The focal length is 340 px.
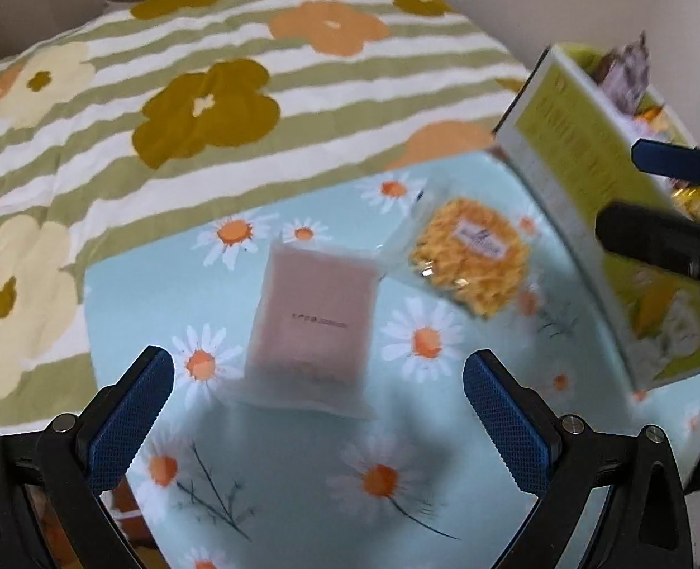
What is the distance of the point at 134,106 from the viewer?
1.576ft

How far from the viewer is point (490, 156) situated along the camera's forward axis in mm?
330

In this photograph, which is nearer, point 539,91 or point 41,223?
point 539,91

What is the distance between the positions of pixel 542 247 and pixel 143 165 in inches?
21.17

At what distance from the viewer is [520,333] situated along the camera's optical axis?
24.7 centimetres

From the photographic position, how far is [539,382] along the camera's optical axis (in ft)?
0.77

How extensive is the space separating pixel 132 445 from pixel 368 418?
0.15 metres

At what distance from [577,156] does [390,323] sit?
21.1 centimetres

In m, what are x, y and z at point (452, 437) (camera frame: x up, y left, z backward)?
(-0.104, -0.070, -0.210)

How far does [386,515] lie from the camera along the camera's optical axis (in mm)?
184

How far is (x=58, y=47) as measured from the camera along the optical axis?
0.47 meters

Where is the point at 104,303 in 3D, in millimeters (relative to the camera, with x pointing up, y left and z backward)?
(-17, 170, -195)

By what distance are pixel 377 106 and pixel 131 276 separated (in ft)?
1.75

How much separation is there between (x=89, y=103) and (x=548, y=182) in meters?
0.78

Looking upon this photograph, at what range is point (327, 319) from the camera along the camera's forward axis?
19.3 centimetres

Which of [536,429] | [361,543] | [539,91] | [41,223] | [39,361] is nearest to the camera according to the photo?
[536,429]

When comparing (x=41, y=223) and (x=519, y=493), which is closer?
(x=519, y=493)

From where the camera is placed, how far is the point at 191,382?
0.19 metres

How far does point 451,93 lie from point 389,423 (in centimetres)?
67.4

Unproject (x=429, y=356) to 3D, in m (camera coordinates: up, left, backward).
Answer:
(-0.050, -0.055, -0.229)

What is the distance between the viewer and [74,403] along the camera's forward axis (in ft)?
0.95

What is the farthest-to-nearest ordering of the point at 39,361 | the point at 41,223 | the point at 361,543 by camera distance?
the point at 41,223
the point at 39,361
the point at 361,543

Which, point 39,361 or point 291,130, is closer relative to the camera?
point 39,361
